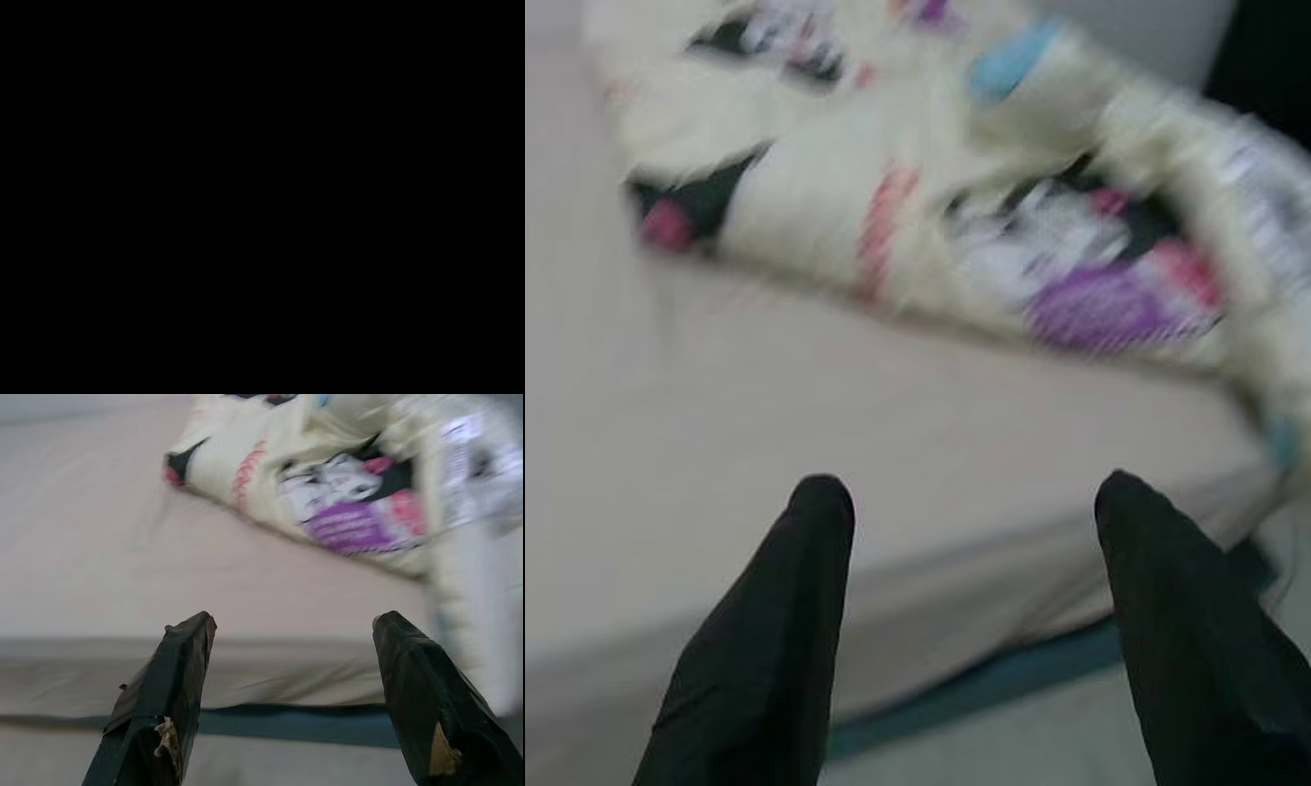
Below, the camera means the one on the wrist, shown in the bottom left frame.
I need to know if the blanket near x=481, y=599 is closer than 200 mm to the camera. True or false? -> False.
Which is closer: pixel x=107, y=469, pixel x=423, y=593? -> Pixel x=423, y=593.
Which has the larger depth value, pixel x=178, y=493 or pixel x=291, y=517? -> Pixel x=178, y=493.
Is pixel x=487, y=437 farther from the camera than pixel x=114, y=588, or is it the other way around? -> Pixel x=114, y=588.
What is the Euclidean distance between pixel x=114, y=588 and the blanket near x=481, y=599? Answer in millimetres. -> Approximately 492 mm.
What's the camera's distance to pixel x=291, y=772? Answer in millimetres. -> Approximately 766 mm.
